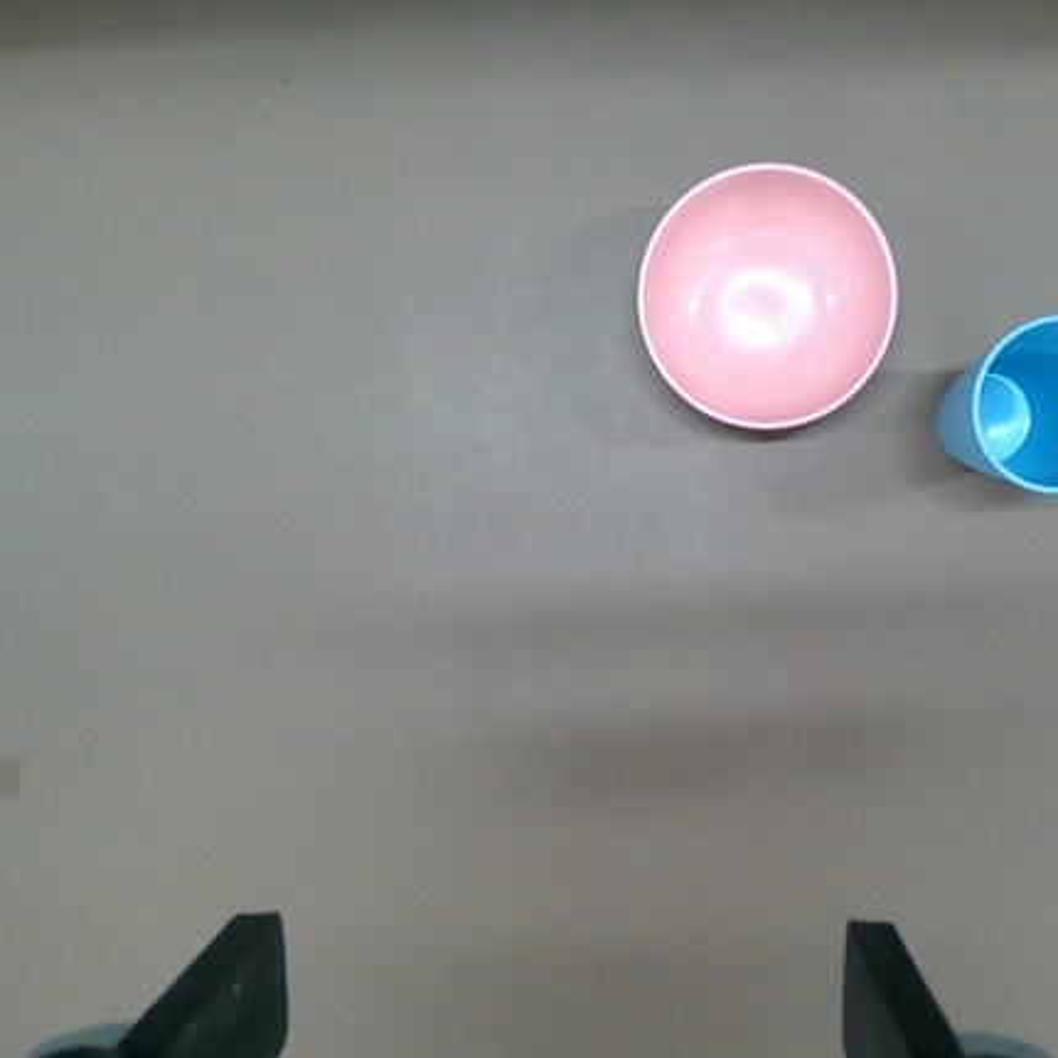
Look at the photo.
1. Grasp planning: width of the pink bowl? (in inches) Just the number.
5.4
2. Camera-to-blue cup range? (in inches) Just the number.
20.9
